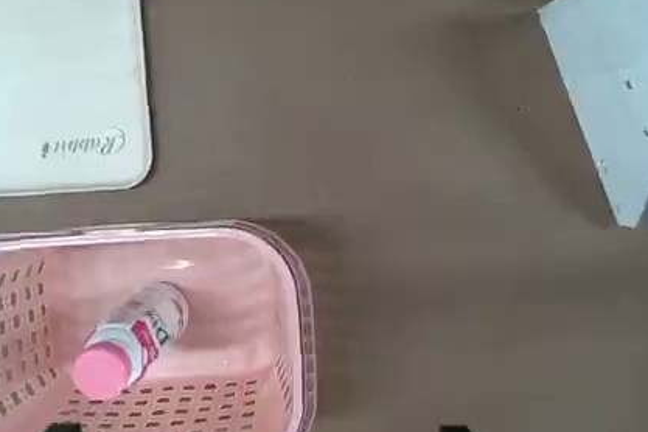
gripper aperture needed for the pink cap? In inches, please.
1.6
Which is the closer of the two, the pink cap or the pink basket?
pink cap
